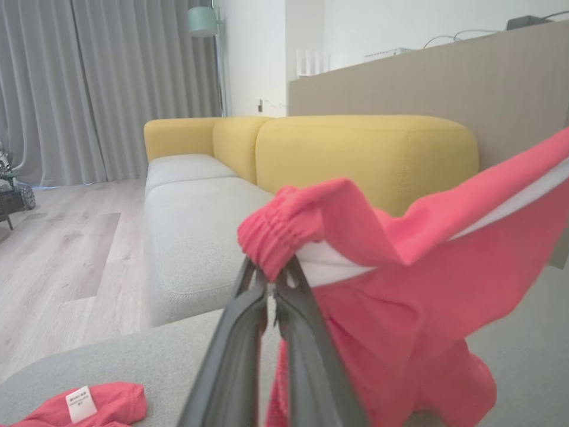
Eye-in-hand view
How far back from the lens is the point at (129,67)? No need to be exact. The point at (129,67) sits about 291 cm away.
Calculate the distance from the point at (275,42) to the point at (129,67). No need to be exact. Around 196 cm, point to point.
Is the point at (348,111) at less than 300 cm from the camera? yes
